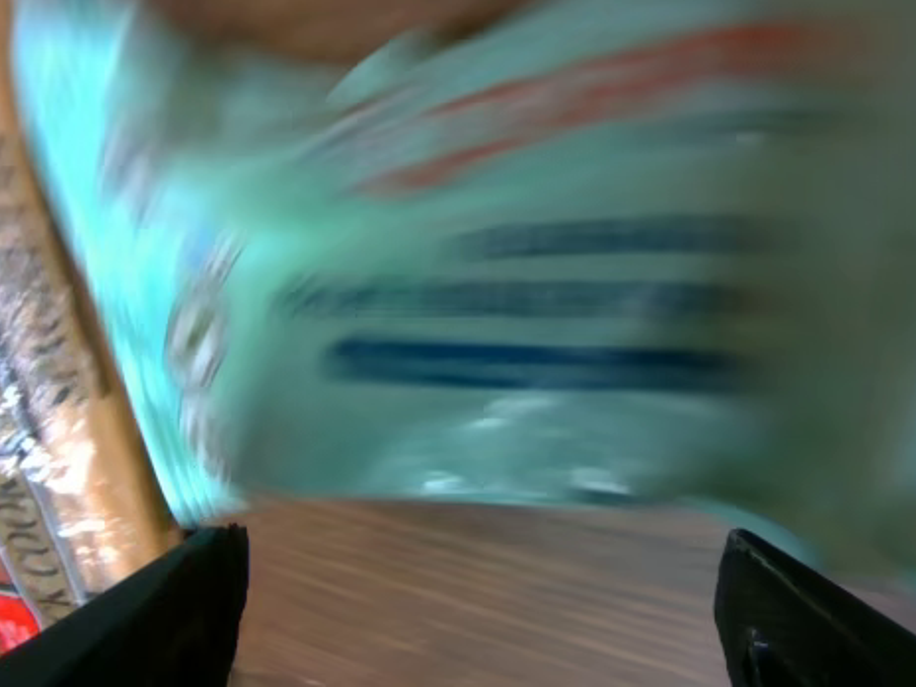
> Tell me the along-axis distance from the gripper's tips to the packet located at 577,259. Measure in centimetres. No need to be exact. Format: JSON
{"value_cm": 2}
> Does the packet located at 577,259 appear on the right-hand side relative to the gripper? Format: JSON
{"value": true}
